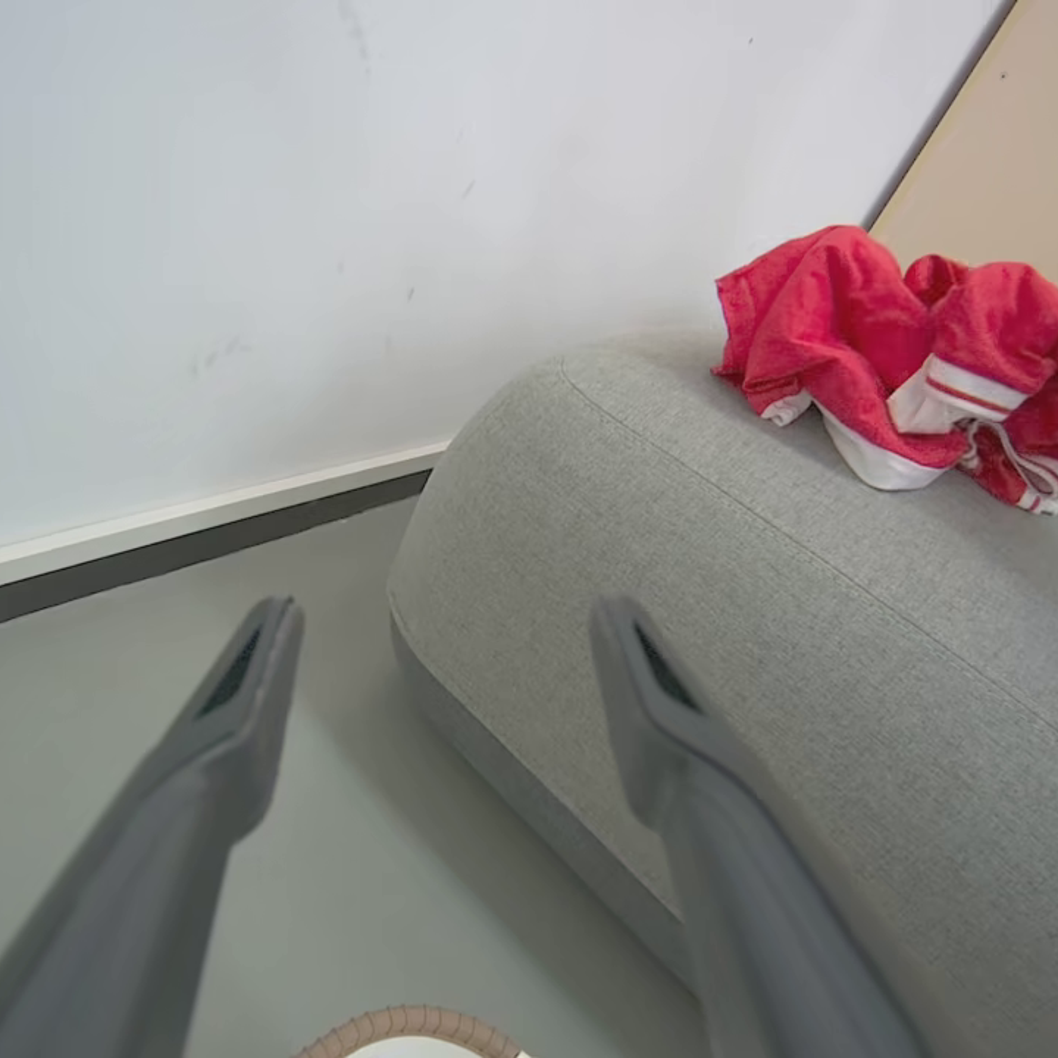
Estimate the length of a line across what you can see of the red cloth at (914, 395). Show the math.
Physical span ≈ 12.5 cm
Edges: (895, 486), (944, 259)
Span in pixels = sqrt((944 - 895)^2 + (486 - 259)^2) = 232 px
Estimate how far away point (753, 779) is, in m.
0.072
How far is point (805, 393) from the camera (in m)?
0.400
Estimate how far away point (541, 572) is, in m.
0.425
